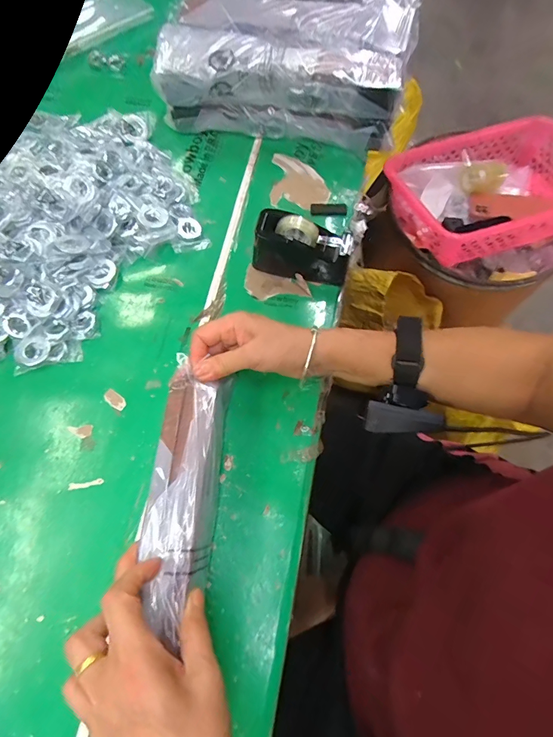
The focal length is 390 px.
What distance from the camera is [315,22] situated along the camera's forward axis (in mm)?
486

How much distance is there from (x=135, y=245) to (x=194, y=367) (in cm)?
20.1

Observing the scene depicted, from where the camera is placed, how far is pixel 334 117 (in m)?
0.511

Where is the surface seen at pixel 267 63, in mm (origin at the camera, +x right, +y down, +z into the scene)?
(-11, -367, 465)

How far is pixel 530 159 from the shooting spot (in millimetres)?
743

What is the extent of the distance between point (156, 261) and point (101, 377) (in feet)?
0.507

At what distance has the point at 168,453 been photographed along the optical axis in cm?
34.3

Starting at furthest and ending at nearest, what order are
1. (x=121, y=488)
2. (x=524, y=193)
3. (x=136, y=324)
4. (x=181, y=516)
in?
1. (x=524, y=193)
2. (x=136, y=324)
3. (x=121, y=488)
4. (x=181, y=516)

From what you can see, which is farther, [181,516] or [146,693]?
[181,516]

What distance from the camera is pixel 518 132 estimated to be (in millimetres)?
722

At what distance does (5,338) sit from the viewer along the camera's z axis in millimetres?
437

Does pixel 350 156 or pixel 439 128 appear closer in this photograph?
pixel 350 156

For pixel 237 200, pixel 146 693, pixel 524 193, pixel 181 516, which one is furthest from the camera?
pixel 524 193

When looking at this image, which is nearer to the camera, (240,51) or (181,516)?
(181,516)

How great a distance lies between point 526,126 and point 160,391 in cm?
81.0

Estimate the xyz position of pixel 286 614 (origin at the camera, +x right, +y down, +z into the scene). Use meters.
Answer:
(0.009, 0.228, 0.359)

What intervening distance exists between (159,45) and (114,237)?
9.35 inches

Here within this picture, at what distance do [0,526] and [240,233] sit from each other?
41.8 cm

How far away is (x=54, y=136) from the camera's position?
1.713ft

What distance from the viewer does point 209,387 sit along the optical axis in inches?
14.72

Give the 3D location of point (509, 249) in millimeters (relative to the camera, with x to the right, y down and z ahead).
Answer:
(414, -211, 686)

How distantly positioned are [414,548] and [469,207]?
2.155 feet

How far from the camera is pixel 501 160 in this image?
0.758m
